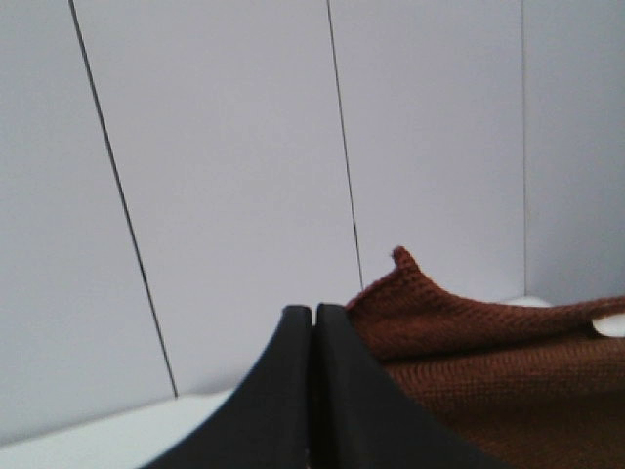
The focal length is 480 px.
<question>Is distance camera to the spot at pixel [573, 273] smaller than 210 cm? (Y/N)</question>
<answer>Y</answer>
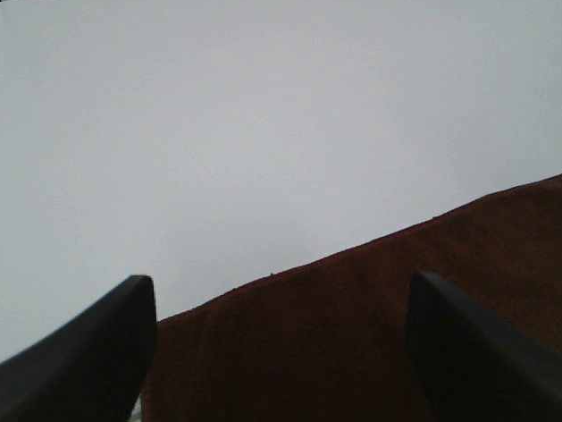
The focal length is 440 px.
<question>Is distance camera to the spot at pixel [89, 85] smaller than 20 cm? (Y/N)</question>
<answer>N</answer>
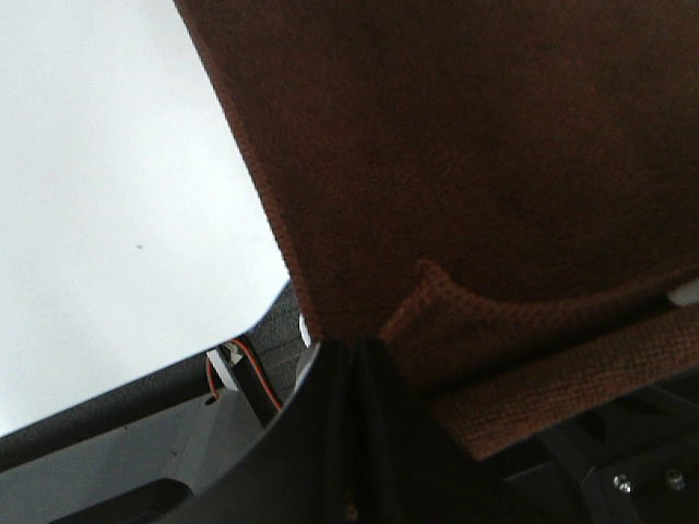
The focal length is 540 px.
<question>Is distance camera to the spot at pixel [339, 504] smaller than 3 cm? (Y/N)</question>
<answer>N</answer>
